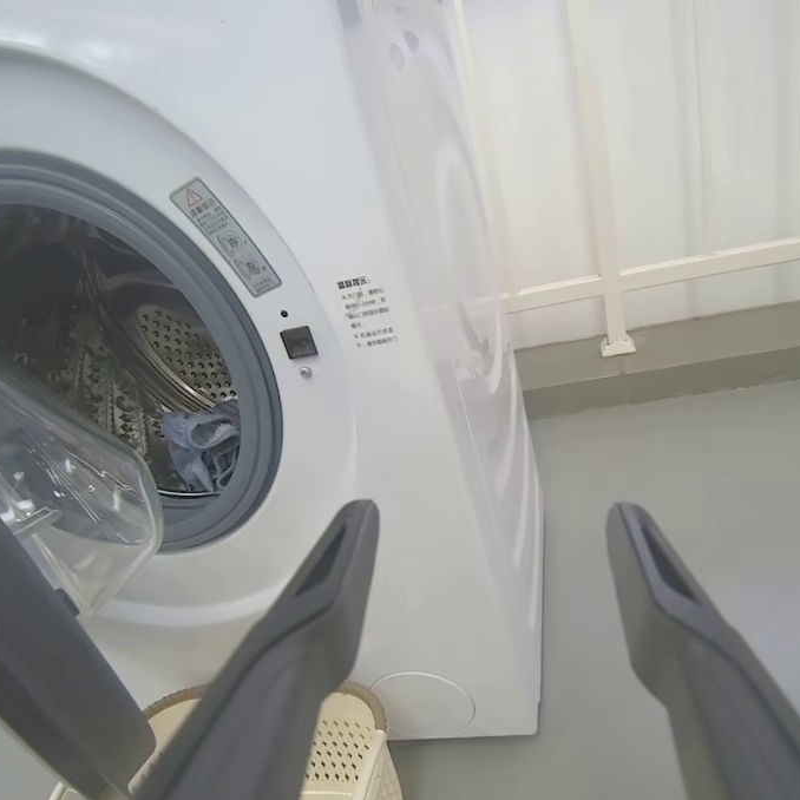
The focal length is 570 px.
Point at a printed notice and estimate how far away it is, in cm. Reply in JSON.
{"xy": [362, 299], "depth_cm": 36.5}
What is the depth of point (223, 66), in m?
0.31
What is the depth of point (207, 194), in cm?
35.8
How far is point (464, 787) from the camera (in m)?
0.54
